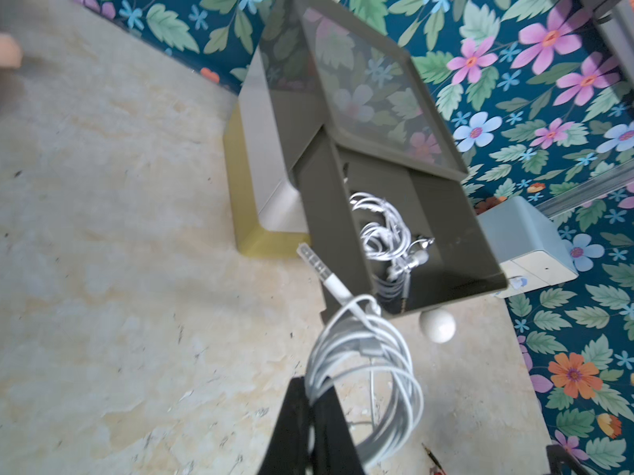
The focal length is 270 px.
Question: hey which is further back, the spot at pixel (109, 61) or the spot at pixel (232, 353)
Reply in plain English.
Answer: Comparing the spot at pixel (232, 353) and the spot at pixel (109, 61), the more distant object is the spot at pixel (109, 61).

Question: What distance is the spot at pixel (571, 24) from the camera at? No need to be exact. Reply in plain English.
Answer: Seen from the camera, the spot at pixel (571, 24) lies at a depth of 16 inches.

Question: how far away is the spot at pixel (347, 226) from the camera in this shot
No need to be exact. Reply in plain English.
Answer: The depth of the spot at pixel (347, 226) is 7 inches.

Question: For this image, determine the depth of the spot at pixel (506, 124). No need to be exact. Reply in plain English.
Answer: The spot at pixel (506, 124) has a depth from the camera of 22 inches.

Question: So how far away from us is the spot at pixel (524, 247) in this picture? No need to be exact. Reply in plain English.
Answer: The camera sees the spot at pixel (524, 247) at a depth of 21 inches.

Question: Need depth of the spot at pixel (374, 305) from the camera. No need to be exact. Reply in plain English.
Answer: In this image, the depth of the spot at pixel (374, 305) is roughly 4 inches.

